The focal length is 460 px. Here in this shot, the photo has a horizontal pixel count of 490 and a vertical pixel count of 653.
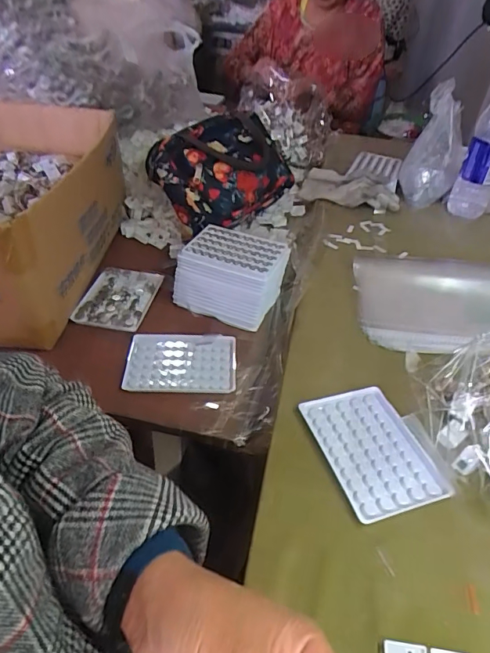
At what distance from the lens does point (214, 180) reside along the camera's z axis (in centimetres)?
71.9

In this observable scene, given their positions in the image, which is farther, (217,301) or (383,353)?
(217,301)

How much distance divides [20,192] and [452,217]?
72.2cm

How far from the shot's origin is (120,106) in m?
0.823

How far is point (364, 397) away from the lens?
1.580 ft

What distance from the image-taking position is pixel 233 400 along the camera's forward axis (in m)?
0.527

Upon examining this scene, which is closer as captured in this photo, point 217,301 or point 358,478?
point 358,478

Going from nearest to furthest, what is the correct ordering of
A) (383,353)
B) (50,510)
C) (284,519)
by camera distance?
(50,510) → (284,519) → (383,353)

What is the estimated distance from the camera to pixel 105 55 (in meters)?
0.812

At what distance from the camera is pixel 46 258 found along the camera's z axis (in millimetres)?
519

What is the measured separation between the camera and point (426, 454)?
434 mm

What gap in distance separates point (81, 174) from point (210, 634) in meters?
0.540

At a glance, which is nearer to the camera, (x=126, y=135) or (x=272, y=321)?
(x=272, y=321)

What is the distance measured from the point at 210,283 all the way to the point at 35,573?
41.5 cm

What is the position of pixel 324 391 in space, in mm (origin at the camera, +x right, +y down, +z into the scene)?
(83, 67, 482)

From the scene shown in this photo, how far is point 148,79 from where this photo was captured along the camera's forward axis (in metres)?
0.863

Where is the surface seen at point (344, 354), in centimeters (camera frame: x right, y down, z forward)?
(11.4, 3.2, 53.3)

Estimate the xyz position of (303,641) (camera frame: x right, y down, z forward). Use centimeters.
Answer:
(2.8, 15.1, 22.1)

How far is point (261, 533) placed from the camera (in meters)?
0.372

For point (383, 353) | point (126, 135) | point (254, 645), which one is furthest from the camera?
point (126, 135)

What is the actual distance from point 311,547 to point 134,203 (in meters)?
0.630

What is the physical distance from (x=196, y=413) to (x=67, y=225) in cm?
27.2

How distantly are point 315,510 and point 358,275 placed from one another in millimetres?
364
